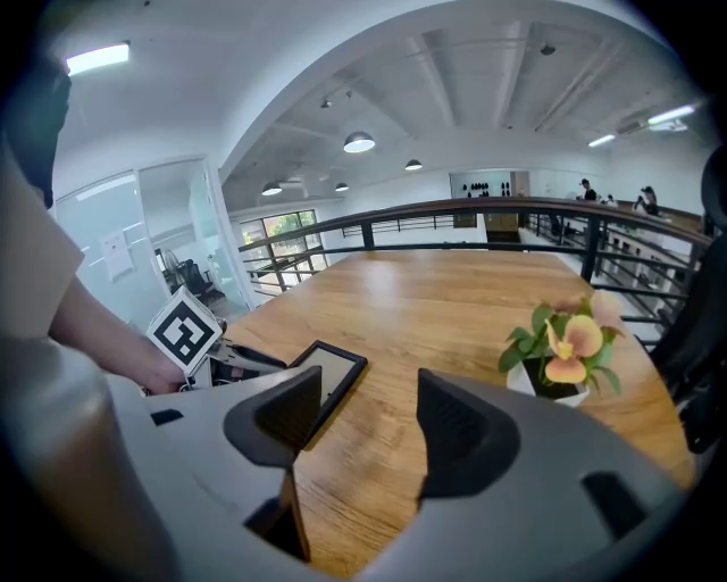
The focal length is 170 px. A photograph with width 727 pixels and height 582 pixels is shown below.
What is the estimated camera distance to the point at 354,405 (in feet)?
0.647

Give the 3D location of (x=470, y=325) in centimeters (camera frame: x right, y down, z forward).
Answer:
(19.6, 7.4, 28.7)

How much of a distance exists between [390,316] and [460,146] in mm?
6150

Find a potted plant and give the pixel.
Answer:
[561, 348]

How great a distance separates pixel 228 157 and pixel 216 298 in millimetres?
3117

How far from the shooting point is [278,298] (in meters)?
0.570

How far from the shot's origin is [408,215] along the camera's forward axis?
34.76 inches

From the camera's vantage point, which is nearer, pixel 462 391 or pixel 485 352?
pixel 462 391

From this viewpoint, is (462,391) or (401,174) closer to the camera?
(462,391)

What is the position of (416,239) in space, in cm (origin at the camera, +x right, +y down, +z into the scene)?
(176.1, -164.4, 574.1)

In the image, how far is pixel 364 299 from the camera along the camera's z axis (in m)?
0.456

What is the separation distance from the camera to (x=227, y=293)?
8.155ft

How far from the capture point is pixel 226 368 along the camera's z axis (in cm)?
16.4

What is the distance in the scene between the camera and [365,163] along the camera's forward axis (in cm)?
517.9

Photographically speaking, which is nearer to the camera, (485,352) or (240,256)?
(485,352)

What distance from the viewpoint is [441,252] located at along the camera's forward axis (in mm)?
720

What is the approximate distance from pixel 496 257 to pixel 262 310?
2.836ft

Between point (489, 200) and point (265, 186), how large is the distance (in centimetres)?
484.7
